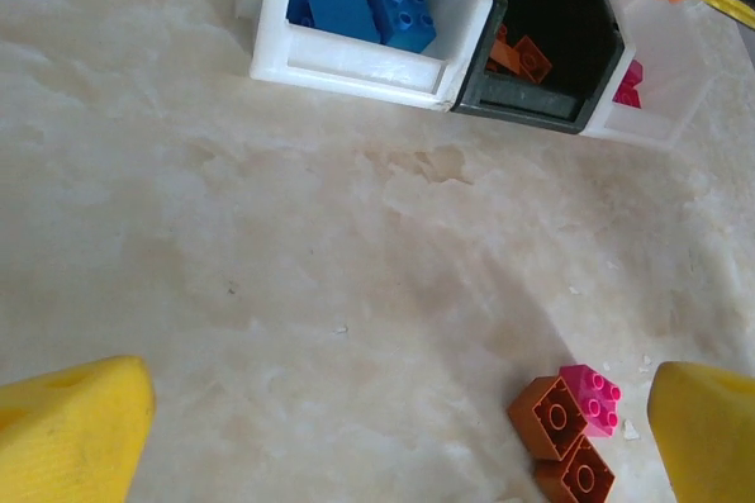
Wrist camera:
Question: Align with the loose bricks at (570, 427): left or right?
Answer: right

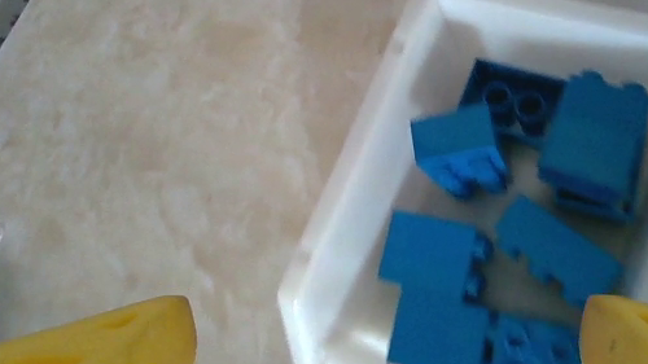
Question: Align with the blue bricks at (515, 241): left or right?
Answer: right

